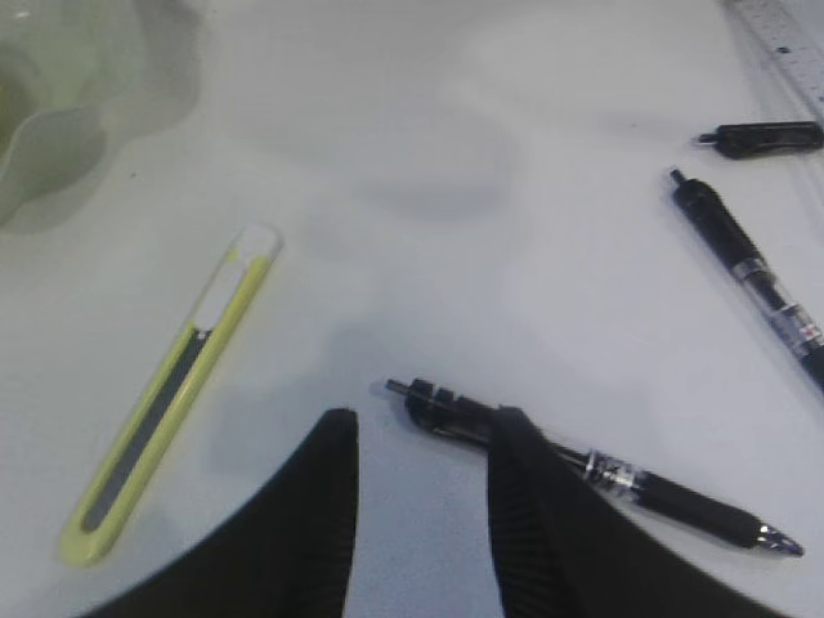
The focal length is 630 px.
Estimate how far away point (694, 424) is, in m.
0.231
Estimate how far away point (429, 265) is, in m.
0.260
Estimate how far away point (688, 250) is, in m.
0.268
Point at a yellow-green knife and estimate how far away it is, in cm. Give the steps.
Position in the image: (175, 393)
Opposite edges: (73, 565), (263, 228)
Size in the image = sqrt((263 - 73)**2 + (565 - 228)**2) = 387 px
True size ~ 13.4 cm
Depth = focal length * true size / size in the image = 630 * 13.4 / 387 = 21.8 cm
